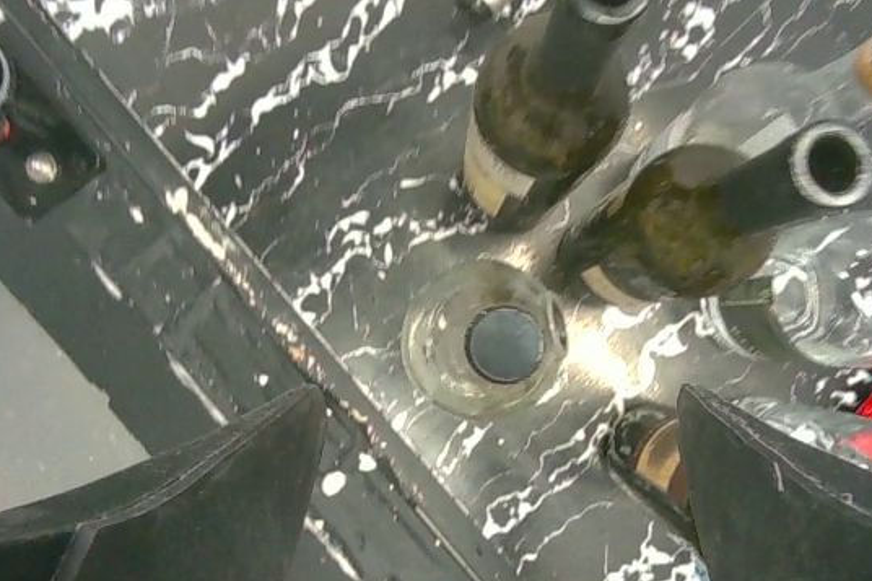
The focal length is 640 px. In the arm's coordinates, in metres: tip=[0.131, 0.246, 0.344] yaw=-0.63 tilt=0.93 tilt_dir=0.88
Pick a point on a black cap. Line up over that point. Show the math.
Black cap: at (506, 336)
Going straight down, the gripper lands at: (482, 386)
Error right in the image ≈ 0.009 m
Error up in the image ≈ 0.018 m
Image right, in the arm's axes = (cos(yaw), sin(yaw)) = (cos(-0.63), sin(-0.63)) = (0.808, -0.589)
Image up, in the arm's axes = (-sin(yaw), cos(yaw)) = (0.589, 0.808)
Move = error right × image right + error up × image up = 0.009 × (0.808, -0.589) + 0.018 × (0.589, 0.808) = (0.018, 0.009) m
Goal = tip + move = (0.131, 0.246) + (0.018, 0.009) = (0.149, 0.255) m
Distance to move = √(0.018² + 0.009²) = 0.02012 m
Lined up to begin with (within 0.02 m)? 0.02012 ≥ 0.02, so no
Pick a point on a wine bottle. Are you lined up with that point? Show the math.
Wine bottle: at (690, 230)
Going straight down, the gripper lands at: (482, 386)
Error right in the image ≈ 0.094 m
Error up in the image ≈ 0.066 m
Image right, in the arm's axes = (cos(yaw), sin(yaw)) = (cos(-0.63), sin(-0.63)) = (0.808, -0.589)
Image up, in the arm's axes = (-sin(yaw), cos(yaw)) = (0.589, 0.808)
Move = error right × image right + error up × image up = 0.094 × (0.808, -0.589) + 0.066 × (0.589, 0.808) = (0.115, -0.002) m
Goal = tip + move = (0.131, 0.246) + (0.115, -0.002) = (0.246, 0.244) m
Distance to move = √(0.115² + (-0.002)²) = 0.115 m
Lined up (within 0.02 m)? 0.115 ≥ 0.02, so no
